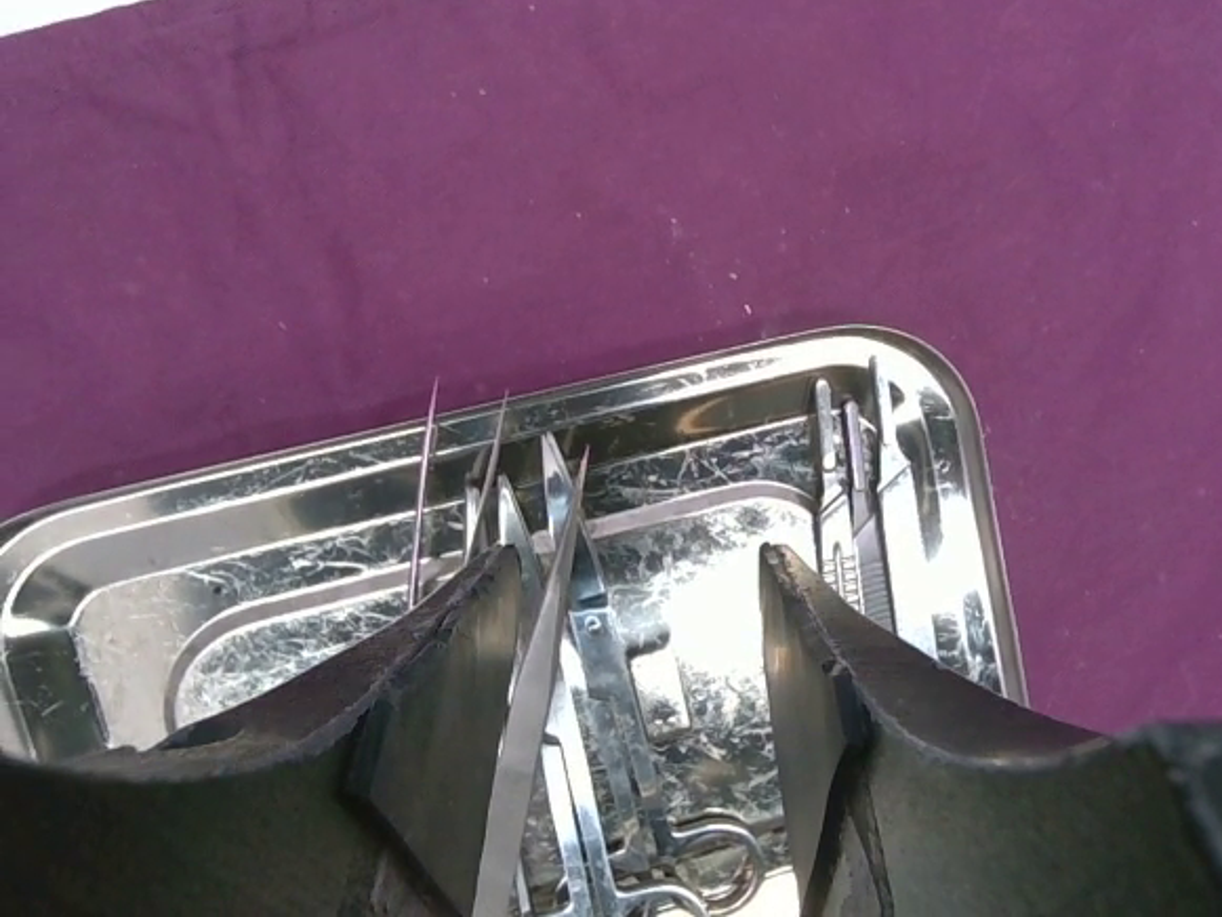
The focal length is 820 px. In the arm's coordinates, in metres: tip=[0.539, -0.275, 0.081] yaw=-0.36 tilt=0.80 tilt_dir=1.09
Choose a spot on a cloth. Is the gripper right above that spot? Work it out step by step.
Cloth: at (507, 148)
Going straight down, the gripper lands at: (622, 503)
Error right in the picture ≈ -0.028 m
Error up in the picture ≈ 0.087 m
Picture right, in the arm's axes = (cos(yaw), sin(yaw)) = (cos(-0.36), sin(-0.36)) = (0.936, -0.352)
Picture up, in the arm's axes = (-sin(yaw), cos(yaw)) = (0.352, 0.936)
Move = error right · picture right + error up · picture up = -0.028 · (0.936, -0.352) + 0.087 · (0.352, 0.936) = (0.004, 0.091) m
Goal = tip + move = (0.539, -0.275) + (0.004, 0.091) = (0.543, -0.184) m
Distance to move = √(0.004² + 0.091²) = 0.091 m
Lined up (within 0.02 m)? 0.091 ≥ 0.02, so no
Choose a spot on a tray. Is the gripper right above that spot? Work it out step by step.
Tray: at (165, 600)
Going straight down, the gripper lands at: (622, 503)
Error right in the picture ≈ -0.109 m
Error up in the picture ≈ -0.022 m
Picture right, in the arm's axes = (cos(yaw), sin(yaw)) = (cos(-0.36), sin(-0.36)) = (0.936, -0.352)
Picture up, in the arm's axes = (-sin(yaw), cos(yaw)) = (0.352, 0.936)
Move = error right · picture right + error up · picture up = -0.109 · (0.936, -0.352) + (-0.022) · (0.352, 0.936) = (-0.110, 0.018) m
Goal = tip + move = (0.539, -0.275) + (-0.110, 0.018) = (0.429, -0.257) m
Distance to move = √((-0.110)² + 0.018²) = 0.111 m
Lined up (within 0.02 m)? 0.111 ≥ 0.02, so no
